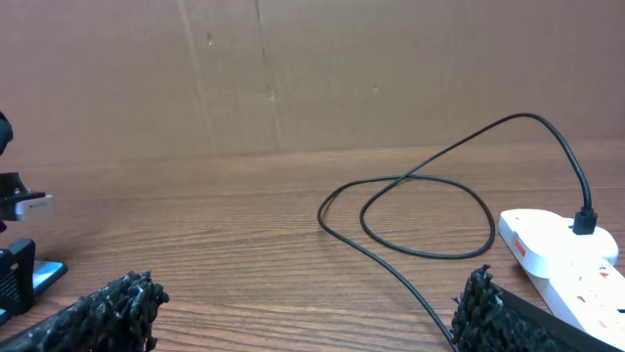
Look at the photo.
Looking down the gripper's axis, how far ahead of the tips is the white adapter at pixel (567,260)? Measure in inches. Roughly is fine. Return JSON.
Answer: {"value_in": 6}
With respect to the gripper, is the white adapter at pixel (567,260) located on the left or on the right? Return JSON.
Answer: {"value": "right"}
